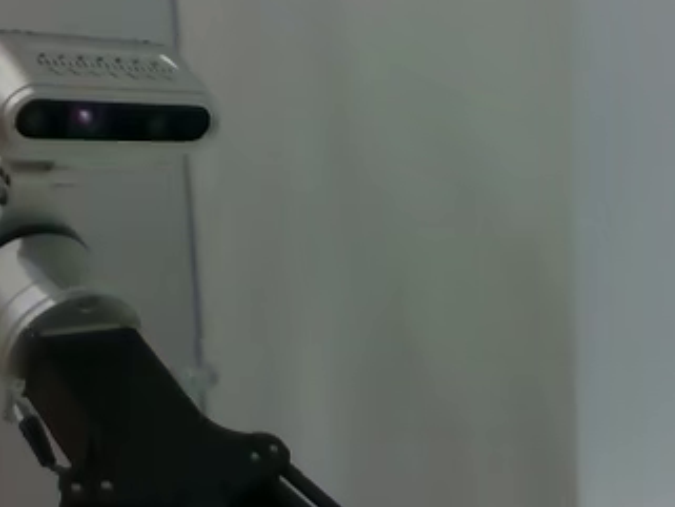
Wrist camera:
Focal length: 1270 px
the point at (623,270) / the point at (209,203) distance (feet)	4.2
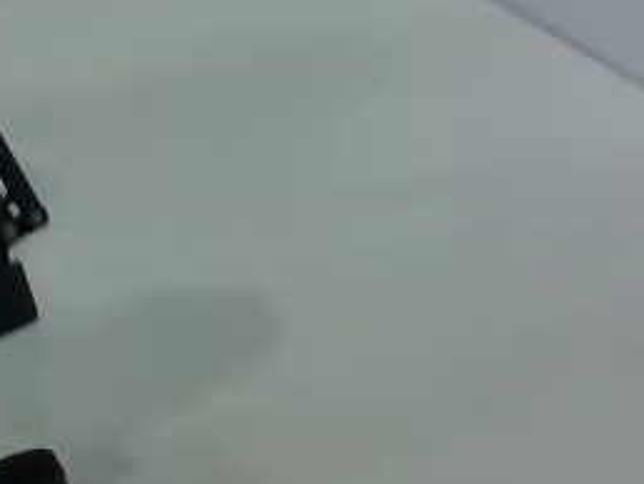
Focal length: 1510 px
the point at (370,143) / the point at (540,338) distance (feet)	0.5
